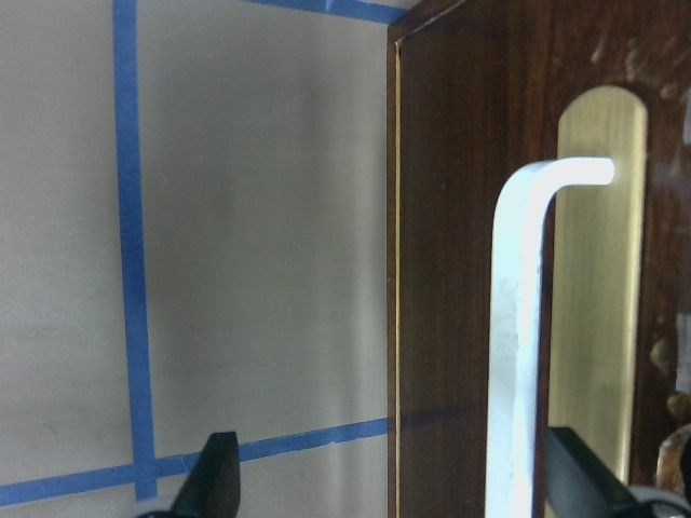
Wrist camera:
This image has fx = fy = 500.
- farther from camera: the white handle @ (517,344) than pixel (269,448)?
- no
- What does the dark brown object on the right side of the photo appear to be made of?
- It appears to be made of wood or a wood-like material.
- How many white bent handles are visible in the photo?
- One white bent handle.
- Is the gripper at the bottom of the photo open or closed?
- It is open.
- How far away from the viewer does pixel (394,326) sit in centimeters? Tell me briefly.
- Maybe 28.9 cm.
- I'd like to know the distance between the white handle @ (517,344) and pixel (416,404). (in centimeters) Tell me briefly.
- 14.8 cm or so.
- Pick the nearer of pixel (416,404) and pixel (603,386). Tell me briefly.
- Pixel (603,386) is nearer the lens.
